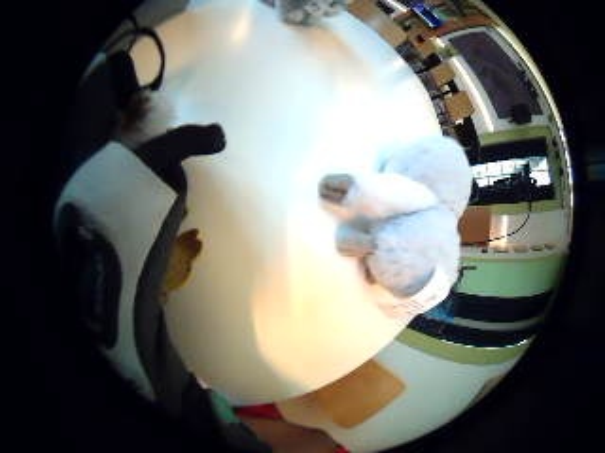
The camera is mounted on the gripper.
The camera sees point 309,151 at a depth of 9.5 cm.
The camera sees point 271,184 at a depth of 8.5 cm.
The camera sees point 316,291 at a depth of 9.6 cm.
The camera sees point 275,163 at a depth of 8.7 cm.
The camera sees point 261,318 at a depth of 8.3 cm.
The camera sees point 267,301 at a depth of 8.5 cm.
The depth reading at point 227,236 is 7.8 cm.
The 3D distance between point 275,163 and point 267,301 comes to 9.1 cm.
